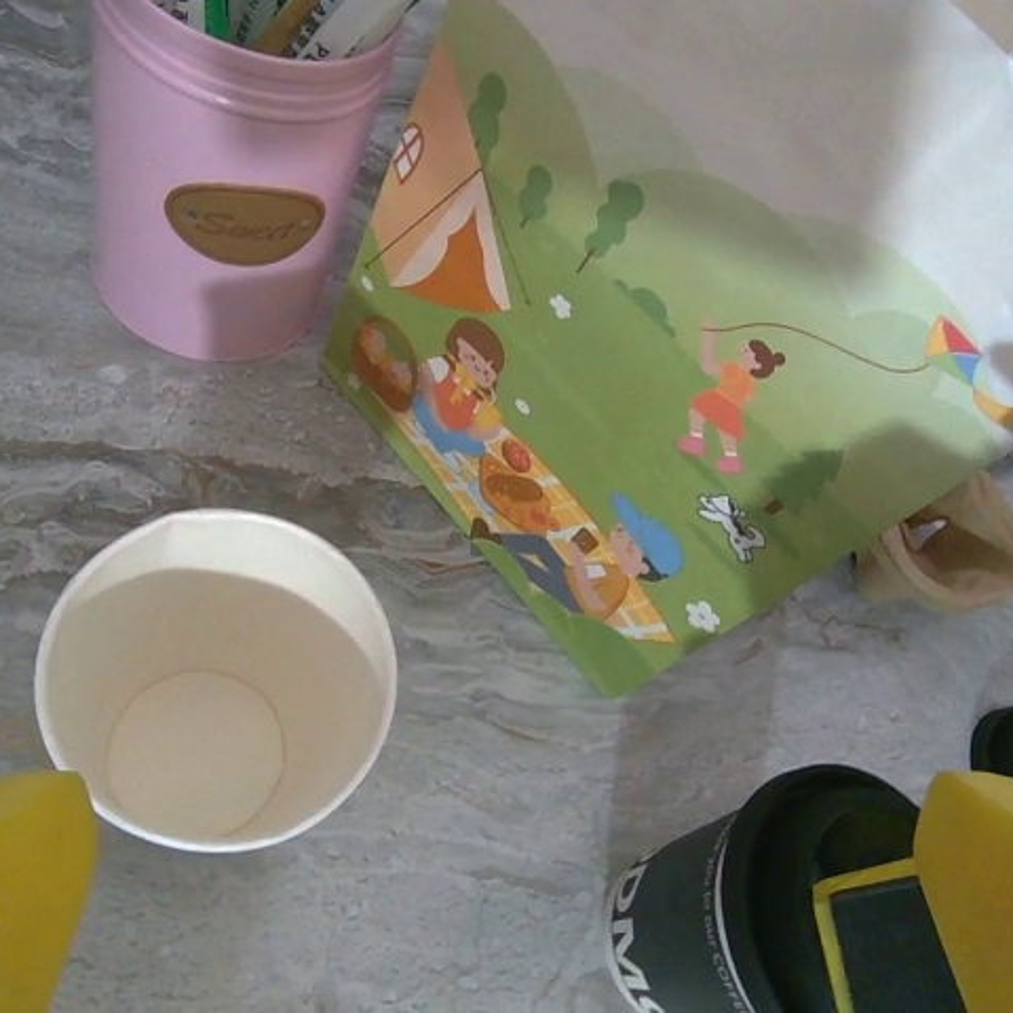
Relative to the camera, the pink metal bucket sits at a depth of 0.289 m.
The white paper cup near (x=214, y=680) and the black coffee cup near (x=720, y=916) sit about 0.191 m from each other.
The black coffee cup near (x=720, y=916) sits 0.233 m from the camera.
